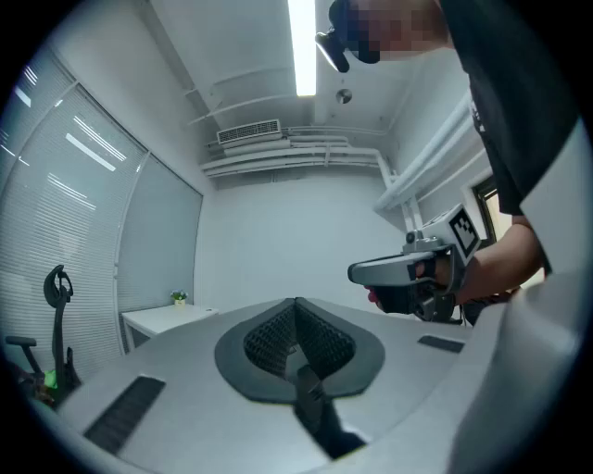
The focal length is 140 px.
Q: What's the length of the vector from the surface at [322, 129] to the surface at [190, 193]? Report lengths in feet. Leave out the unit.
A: 7.2
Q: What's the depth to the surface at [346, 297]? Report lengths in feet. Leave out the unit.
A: 5.9
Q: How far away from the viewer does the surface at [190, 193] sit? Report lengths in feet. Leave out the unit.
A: 5.6
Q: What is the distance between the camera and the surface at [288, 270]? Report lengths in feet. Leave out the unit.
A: 6.3
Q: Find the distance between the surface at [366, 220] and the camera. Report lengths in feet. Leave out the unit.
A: 6.6
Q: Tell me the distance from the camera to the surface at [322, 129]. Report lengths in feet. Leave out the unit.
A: 5.9
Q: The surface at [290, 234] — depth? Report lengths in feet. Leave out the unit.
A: 6.7
